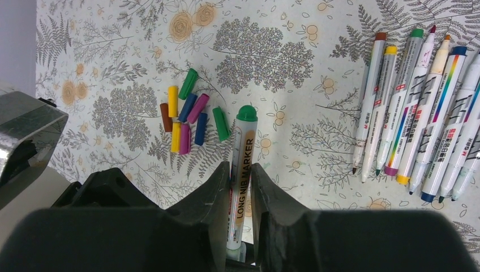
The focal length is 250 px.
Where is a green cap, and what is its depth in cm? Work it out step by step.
Pixel: (192, 76)
Edges: (182, 99), (194, 70)
Span in the image = √((194 - 182)² + (99 - 70)²) = 31 px
Actual span ≈ 4.1 cm
Distance = focal length · actual span / span in the image = 250 · 4.1 / 31 = 33.1 cm
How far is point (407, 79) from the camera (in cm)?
21.6
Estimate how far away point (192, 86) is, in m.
0.324
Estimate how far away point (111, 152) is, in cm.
40.8
